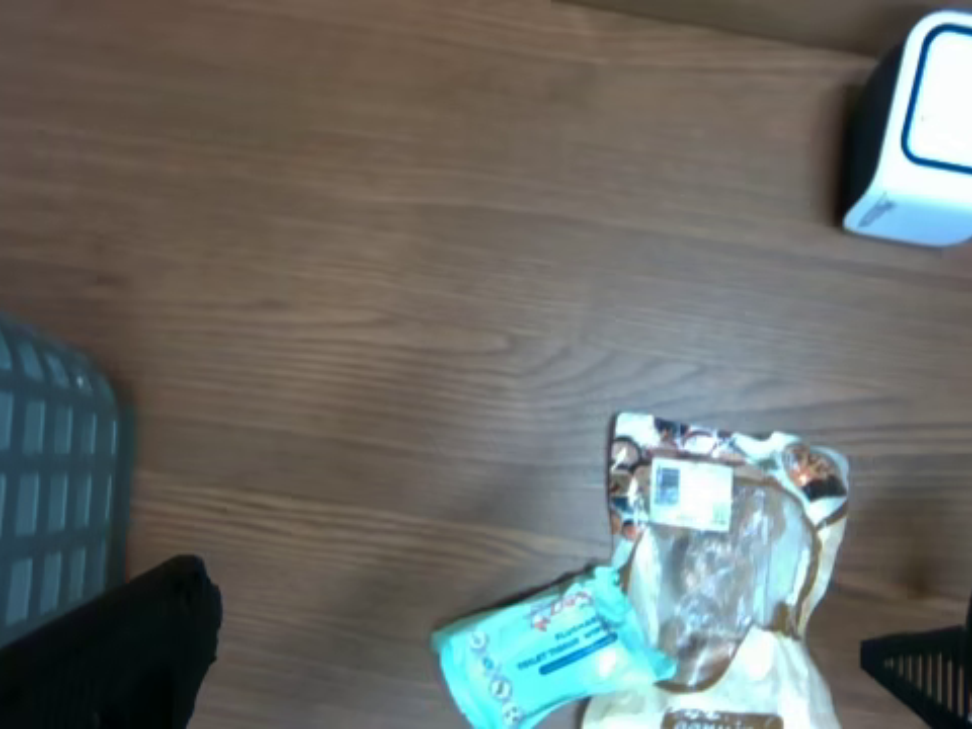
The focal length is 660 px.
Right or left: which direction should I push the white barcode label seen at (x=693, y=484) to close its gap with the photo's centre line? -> left
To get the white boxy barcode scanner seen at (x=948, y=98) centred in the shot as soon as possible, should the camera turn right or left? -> right
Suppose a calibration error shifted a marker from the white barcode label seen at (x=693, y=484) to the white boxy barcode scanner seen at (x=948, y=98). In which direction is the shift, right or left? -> right
